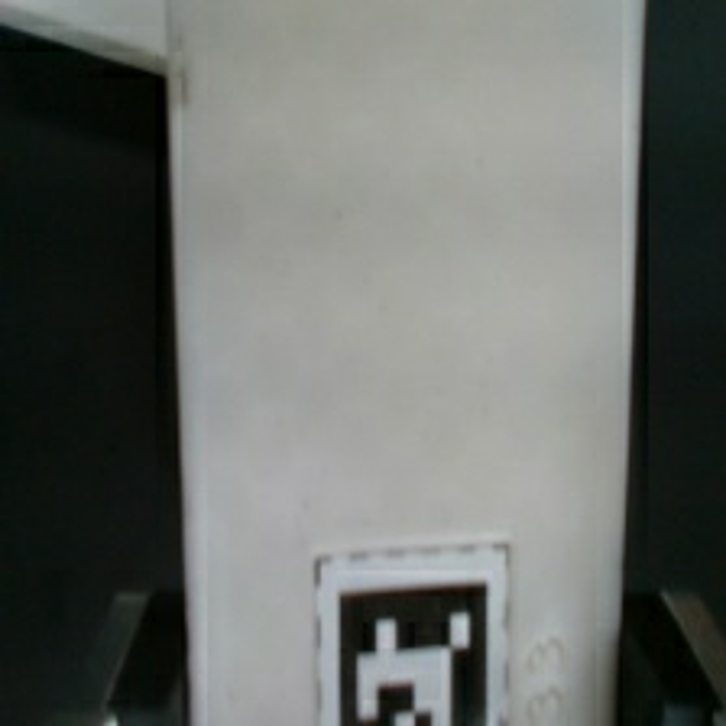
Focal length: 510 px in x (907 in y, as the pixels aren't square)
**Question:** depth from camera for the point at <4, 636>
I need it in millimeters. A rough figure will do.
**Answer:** 195

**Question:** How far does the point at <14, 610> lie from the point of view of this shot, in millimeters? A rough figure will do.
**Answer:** 196

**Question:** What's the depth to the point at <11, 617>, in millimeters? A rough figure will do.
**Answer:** 196

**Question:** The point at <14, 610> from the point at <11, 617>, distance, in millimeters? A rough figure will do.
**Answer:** 2

